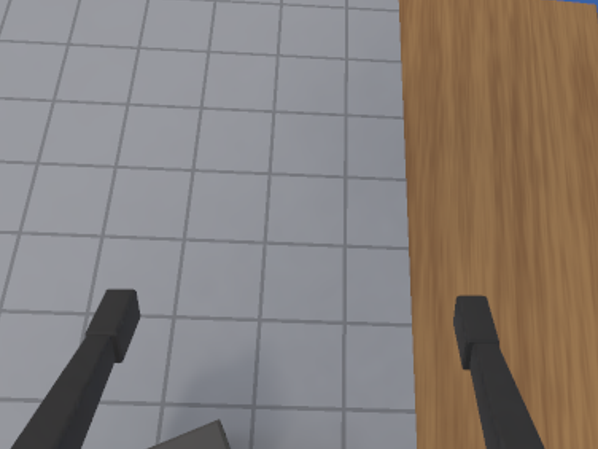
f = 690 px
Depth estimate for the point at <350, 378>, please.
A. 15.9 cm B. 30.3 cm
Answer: B
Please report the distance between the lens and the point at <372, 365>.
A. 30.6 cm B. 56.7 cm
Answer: A
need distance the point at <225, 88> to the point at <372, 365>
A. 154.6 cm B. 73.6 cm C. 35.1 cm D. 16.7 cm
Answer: D
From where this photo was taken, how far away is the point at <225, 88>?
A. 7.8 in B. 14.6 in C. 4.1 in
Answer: B
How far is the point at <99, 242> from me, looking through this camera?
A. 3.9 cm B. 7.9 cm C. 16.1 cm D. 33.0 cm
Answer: D
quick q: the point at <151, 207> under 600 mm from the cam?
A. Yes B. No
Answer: A
